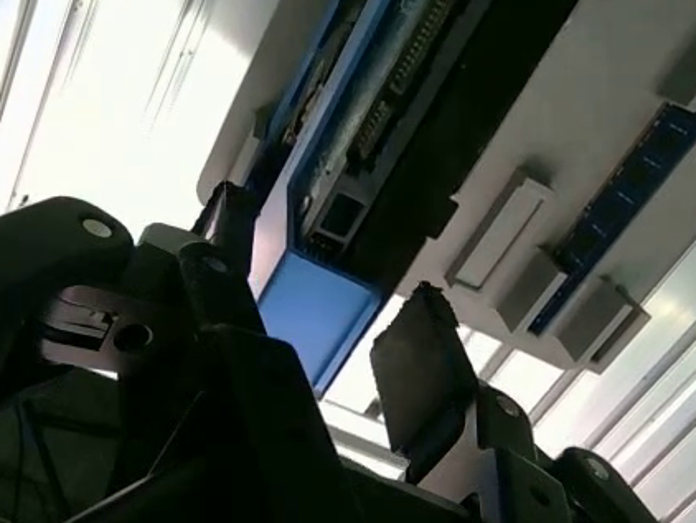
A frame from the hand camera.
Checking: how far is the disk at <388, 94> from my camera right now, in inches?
4.8 in
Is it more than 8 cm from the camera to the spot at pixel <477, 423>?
Yes
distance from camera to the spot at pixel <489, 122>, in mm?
123 mm
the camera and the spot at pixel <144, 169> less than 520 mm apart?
Yes
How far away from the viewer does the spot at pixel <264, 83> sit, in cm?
26.6 cm
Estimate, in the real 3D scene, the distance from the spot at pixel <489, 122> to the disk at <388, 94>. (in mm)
19 mm
